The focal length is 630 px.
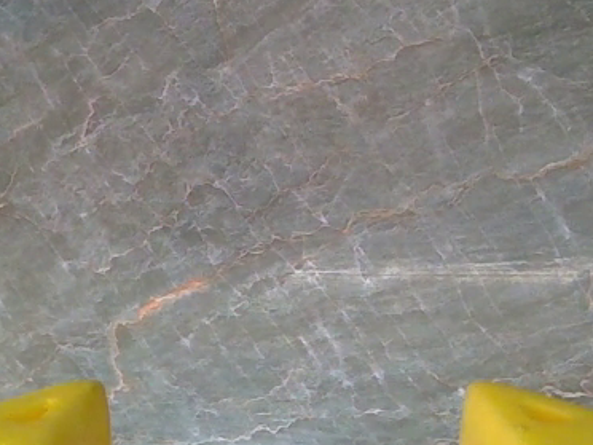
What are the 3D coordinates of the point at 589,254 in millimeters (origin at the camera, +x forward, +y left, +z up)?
(214, -99, -11)

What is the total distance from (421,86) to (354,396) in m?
0.15

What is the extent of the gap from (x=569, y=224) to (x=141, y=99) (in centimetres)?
17.5

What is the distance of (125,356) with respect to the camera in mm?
345

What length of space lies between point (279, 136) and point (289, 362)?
112 millimetres

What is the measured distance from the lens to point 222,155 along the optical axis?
0.850ft

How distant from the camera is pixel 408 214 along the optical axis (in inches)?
9.27

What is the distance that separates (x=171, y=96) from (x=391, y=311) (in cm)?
12.7

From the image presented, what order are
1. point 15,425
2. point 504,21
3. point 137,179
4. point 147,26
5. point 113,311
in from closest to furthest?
point 15,425 → point 504,21 → point 147,26 → point 137,179 → point 113,311

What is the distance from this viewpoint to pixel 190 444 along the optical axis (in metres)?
0.35

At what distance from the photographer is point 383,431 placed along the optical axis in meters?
0.29

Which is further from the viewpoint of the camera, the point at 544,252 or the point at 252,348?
the point at 252,348

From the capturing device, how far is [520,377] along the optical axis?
24.7 centimetres

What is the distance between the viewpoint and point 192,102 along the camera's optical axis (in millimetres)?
254

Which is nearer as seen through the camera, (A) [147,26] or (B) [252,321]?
(A) [147,26]

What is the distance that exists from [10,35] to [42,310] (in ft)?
0.52

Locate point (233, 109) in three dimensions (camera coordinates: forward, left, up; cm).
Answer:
(24.7, 2.5, 4.5)

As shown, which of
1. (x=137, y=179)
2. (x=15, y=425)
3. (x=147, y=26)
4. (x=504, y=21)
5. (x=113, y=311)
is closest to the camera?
(x=15, y=425)

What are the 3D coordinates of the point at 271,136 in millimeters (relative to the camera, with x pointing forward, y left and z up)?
(245, 10, 34)

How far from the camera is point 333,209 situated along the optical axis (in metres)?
0.25

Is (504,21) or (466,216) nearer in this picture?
(504,21)

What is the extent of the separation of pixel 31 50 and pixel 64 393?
0.773ft

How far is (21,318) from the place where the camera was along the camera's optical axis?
371 mm
